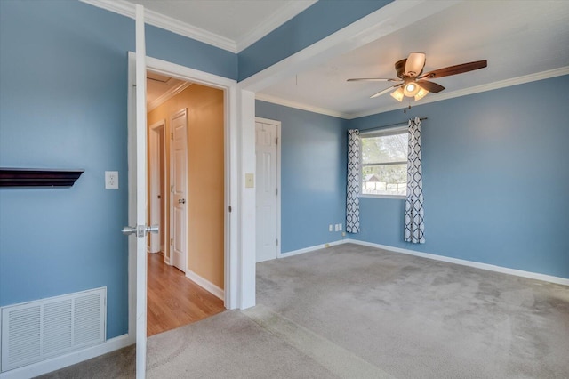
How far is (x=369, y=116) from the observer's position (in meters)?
5.12

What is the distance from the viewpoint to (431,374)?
5.67 feet

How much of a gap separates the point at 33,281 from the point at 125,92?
138cm

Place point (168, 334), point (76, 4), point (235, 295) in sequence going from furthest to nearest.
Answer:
point (235, 295)
point (168, 334)
point (76, 4)

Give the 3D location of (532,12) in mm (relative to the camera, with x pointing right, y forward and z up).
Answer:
(1887, 2098, 1352)

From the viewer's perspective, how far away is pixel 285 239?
14.7 ft

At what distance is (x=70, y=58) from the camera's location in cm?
182

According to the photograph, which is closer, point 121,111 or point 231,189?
point 121,111

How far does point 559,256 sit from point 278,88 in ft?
13.4

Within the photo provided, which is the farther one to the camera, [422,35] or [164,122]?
[164,122]

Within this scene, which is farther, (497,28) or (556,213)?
(556,213)

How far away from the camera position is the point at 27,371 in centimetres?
168

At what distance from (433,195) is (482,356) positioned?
9.22 feet

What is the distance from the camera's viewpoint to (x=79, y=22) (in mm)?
1843

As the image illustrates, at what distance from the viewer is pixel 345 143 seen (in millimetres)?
5418

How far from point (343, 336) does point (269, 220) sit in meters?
2.34

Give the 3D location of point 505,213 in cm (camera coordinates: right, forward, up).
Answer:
(295, 367, -33)

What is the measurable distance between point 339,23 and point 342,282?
272 centimetres

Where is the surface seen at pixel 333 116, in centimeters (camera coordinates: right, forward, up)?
(93, 518, 138)

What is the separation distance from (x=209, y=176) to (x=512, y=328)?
3.14 metres

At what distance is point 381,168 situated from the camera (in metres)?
5.02

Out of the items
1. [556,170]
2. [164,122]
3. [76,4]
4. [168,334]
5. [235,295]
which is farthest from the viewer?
[164,122]

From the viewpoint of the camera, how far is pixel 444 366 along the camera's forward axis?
1799 millimetres
